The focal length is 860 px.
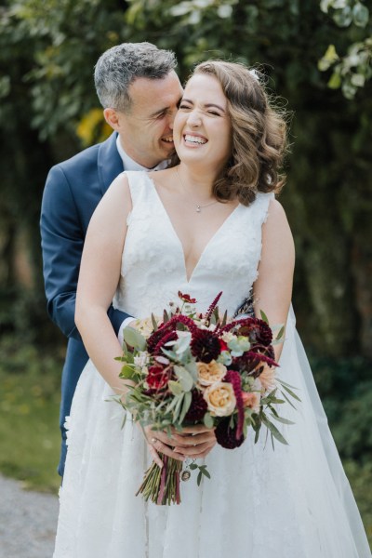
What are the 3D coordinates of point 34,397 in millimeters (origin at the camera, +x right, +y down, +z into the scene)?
(-1543, 1211, 8789)

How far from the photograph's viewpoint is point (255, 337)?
2.65 metres

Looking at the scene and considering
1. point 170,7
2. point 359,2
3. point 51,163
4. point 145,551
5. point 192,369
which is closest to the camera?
point 192,369

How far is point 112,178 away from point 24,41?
374cm

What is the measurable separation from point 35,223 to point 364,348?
474cm

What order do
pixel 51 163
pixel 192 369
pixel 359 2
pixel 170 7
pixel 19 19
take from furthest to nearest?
pixel 51 163 > pixel 19 19 > pixel 170 7 > pixel 359 2 > pixel 192 369

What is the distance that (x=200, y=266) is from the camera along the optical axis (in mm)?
2938

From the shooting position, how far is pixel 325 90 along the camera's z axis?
6273mm

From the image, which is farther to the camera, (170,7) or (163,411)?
(170,7)

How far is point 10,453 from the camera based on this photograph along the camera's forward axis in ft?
22.7

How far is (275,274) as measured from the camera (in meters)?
3.02

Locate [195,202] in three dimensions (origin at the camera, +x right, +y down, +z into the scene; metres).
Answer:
(0.03, -0.27, 3.06)

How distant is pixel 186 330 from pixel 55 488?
3805 millimetres

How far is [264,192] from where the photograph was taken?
10.2ft

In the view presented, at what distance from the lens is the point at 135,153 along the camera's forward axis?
336 centimetres

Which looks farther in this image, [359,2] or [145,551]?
[359,2]

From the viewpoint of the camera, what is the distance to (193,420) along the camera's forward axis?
102 inches

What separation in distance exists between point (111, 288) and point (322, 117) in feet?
13.7

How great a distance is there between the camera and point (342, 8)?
4023 mm

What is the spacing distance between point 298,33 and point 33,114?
4533mm

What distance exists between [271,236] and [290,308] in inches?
12.8

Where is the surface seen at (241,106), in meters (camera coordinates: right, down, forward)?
(0.19, -0.59, 2.93)
